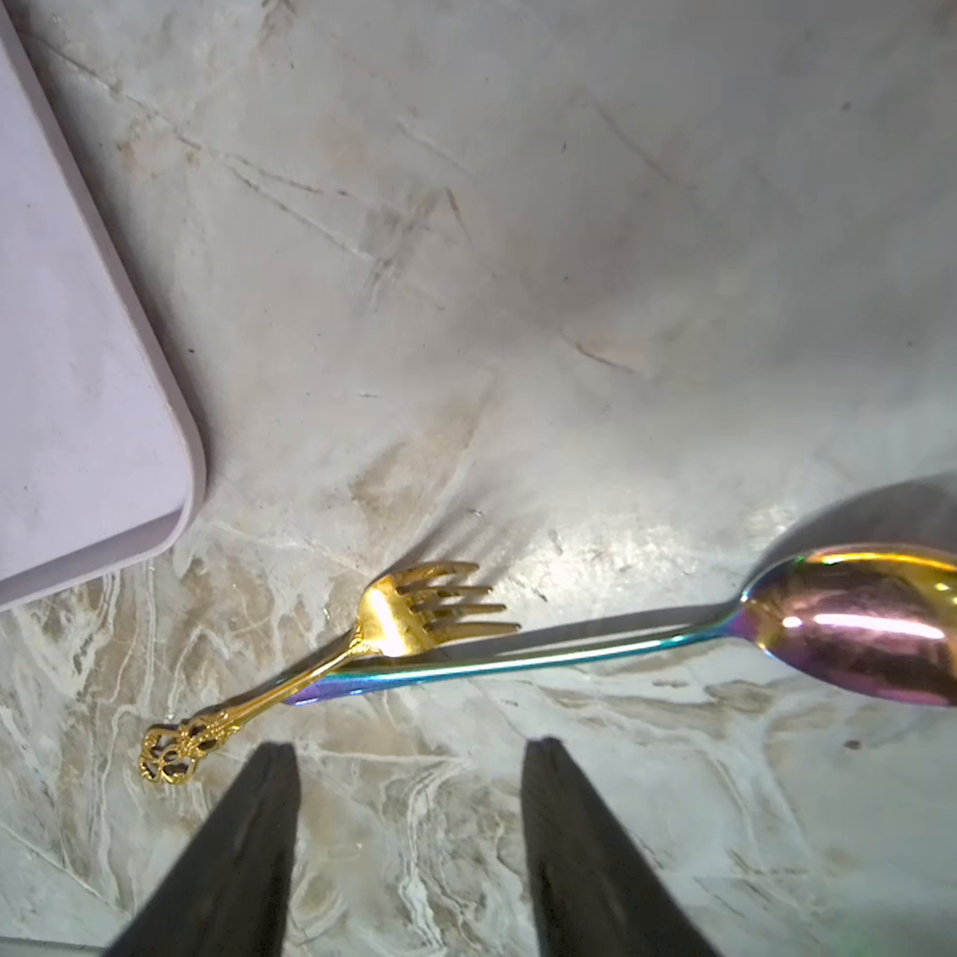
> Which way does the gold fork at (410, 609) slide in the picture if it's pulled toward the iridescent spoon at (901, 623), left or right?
right
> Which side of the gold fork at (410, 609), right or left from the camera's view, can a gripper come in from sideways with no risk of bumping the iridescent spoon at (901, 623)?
left
